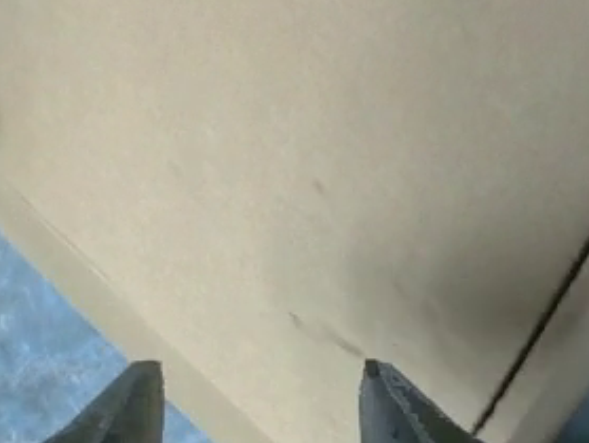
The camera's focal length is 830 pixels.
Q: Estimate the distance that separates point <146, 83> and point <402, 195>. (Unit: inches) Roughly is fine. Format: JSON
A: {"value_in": 3}
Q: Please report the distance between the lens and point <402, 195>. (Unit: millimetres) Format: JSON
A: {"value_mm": 154}
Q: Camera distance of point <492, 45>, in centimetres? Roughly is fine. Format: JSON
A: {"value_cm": 14}
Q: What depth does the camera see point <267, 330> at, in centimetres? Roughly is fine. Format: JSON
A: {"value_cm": 19}
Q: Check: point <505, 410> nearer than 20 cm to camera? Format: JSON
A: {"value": true}
